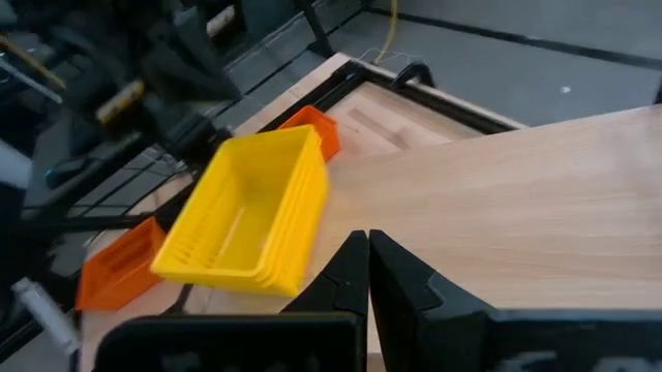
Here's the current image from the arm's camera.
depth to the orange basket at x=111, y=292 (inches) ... 22.7
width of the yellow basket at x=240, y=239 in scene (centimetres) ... 12.5
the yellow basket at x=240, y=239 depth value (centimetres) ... 34.9
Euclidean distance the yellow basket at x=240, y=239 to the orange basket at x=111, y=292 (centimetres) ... 39.2
